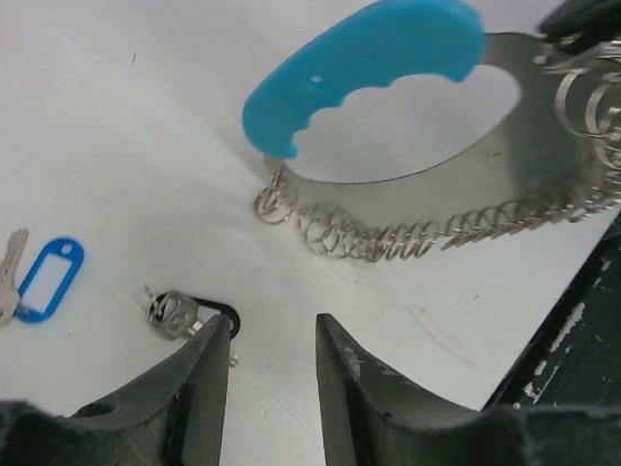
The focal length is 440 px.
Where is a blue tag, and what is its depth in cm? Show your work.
Pixel: (44, 287)
Edges: (24, 322), (71, 238)
Size in pixels = √((71 - 24)² + (322 - 238)²) = 96 px
True size ≈ 4.8 cm
Distance from the camera = focal length × true size / size in pixels = 440 × 4.8 / 96 = 22.0 cm
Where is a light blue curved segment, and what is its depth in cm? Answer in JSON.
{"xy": [394, 39], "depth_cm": 13.5}
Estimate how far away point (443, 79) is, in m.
0.327
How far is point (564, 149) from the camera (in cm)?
14.2
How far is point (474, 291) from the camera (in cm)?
27.8
